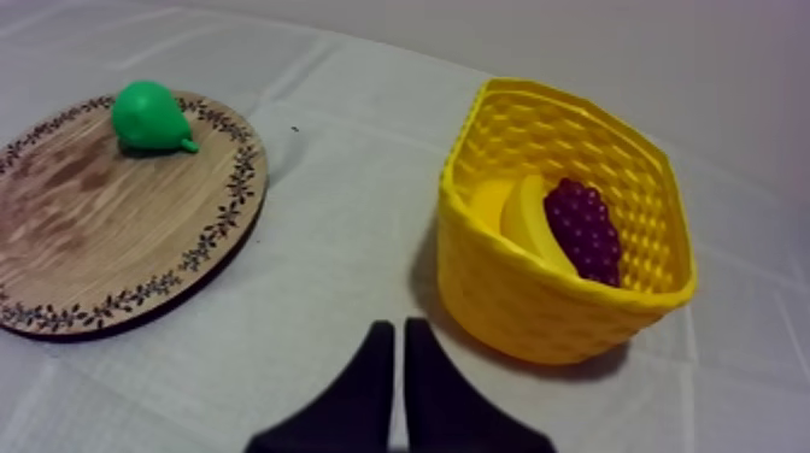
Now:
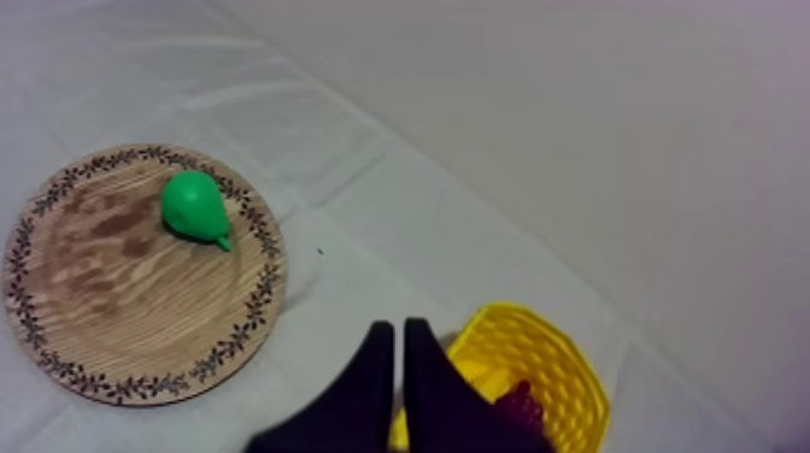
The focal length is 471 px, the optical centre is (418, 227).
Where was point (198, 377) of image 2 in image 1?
[189, 268]
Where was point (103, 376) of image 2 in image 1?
[76, 306]
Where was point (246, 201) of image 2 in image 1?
[202, 108]
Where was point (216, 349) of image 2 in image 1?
[204, 235]
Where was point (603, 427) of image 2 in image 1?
[670, 175]
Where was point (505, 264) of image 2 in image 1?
hidden
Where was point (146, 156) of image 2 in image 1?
[89, 108]
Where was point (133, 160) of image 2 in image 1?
[76, 116]
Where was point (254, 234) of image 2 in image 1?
[219, 129]
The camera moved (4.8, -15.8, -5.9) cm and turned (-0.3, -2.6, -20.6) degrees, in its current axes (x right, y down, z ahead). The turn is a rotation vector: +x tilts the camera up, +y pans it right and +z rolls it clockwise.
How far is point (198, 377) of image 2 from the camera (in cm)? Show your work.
Same point in image 1: (189, 268)
Lens distortion: too large to triangulate
Depth by eye ≈ 36.1 cm
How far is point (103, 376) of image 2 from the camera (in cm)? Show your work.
Same point in image 1: (76, 306)
Lens distortion: too large to triangulate
Depth by eye ≈ 32.2 cm
